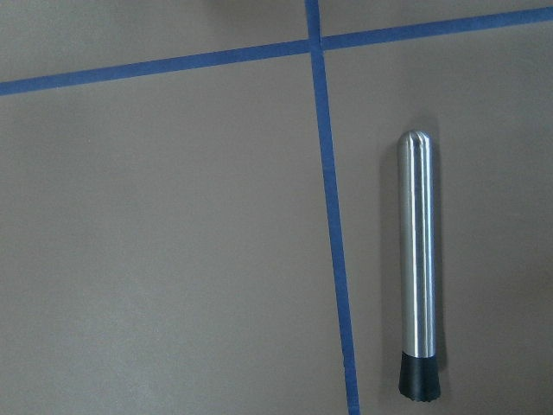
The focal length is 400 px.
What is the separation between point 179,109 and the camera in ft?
1.03

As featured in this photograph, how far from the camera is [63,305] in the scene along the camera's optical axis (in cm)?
34.2

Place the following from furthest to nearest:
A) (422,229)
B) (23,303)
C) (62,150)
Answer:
(23,303), (62,150), (422,229)

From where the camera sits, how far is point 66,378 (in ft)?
1.15

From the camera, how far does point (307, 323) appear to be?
334mm

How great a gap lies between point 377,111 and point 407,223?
0.291 ft

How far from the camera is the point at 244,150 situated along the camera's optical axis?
0.32 m

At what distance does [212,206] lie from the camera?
0.32 meters

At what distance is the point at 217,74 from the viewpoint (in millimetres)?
309

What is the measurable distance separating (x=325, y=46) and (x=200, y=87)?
100 mm

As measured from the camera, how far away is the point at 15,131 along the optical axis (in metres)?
0.32

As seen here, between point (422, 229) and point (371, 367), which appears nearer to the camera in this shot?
point (422, 229)

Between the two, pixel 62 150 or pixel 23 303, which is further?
pixel 23 303

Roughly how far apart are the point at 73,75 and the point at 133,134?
0.212ft

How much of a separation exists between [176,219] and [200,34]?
0.14 m

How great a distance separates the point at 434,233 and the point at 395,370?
121mm

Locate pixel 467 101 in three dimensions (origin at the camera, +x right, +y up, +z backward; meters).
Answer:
(0.144, 0.082, -0.303)

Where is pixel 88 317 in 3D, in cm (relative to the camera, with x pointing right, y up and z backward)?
(-16.1, -9.2, -34.2)

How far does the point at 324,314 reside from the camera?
0.33 meters

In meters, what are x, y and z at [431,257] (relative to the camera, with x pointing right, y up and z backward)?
(0.117, -0.036, -0.306)

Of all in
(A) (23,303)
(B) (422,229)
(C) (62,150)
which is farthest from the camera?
(A) (23,303)

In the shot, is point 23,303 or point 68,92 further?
point 23,303

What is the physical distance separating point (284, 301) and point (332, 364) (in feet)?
0.22
